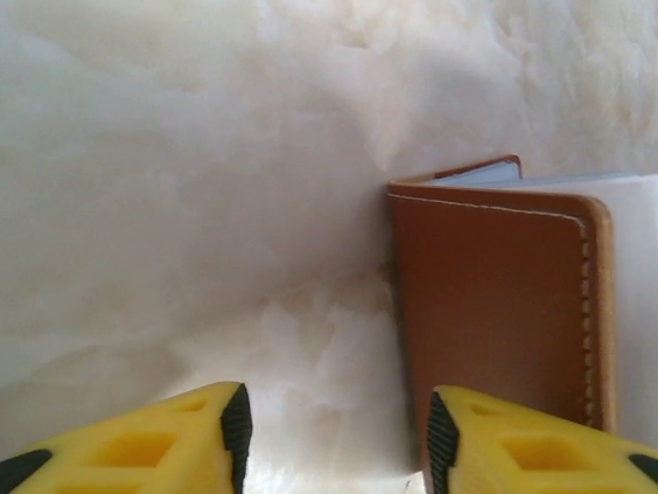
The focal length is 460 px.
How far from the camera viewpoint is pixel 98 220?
8.9cm

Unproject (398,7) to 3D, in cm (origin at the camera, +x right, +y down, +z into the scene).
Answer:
(2.2, -7.5, 14.1)

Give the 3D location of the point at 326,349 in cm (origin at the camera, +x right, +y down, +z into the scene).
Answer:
(-0.1, 2.9, 13.0)

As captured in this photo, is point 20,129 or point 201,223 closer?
point 20,129

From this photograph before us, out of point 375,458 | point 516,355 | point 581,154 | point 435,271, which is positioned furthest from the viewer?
point 581,154

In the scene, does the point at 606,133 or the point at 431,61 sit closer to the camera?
the point at 431,61

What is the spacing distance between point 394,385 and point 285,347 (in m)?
0.048

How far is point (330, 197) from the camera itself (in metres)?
0.127

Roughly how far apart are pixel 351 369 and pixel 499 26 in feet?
0.476

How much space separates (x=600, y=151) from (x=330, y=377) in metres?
0.217

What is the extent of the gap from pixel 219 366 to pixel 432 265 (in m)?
0.059

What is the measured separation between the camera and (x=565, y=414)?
0.086 m

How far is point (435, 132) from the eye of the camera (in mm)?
157

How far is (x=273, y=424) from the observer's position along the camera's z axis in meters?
0.120

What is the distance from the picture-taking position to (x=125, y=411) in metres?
0.095

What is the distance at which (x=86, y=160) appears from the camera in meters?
0.087

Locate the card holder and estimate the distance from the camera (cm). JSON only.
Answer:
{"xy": [489, 305], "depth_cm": 10.2}

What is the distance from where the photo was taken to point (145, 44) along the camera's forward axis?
0.093m
